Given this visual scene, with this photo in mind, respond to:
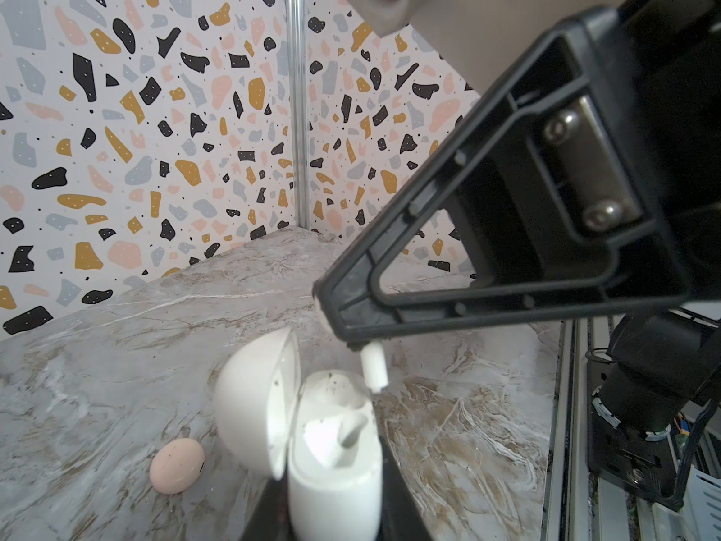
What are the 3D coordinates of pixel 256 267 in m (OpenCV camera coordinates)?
(-0.242, -0.005, 0.676)

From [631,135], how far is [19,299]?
2.357 feet

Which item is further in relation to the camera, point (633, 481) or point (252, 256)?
point (252, 256)

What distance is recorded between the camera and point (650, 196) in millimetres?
73

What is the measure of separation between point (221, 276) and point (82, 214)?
0.255 m

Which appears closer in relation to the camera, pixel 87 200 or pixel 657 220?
pixel 657 220

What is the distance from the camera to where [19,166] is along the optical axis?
16.27 inches

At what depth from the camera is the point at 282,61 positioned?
77.2cm

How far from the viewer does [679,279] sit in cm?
7.4

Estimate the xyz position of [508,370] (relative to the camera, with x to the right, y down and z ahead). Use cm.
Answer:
(21.1, 13.6, 45.4)

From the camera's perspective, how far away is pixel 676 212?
75 millimetres

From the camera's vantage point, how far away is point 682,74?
7.3cm

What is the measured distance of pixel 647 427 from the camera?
363 millimetres

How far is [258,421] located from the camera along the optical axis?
0.063m

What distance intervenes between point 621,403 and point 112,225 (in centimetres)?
81.4

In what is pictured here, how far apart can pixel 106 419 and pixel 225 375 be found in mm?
393

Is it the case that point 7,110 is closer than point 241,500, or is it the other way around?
point 241,500

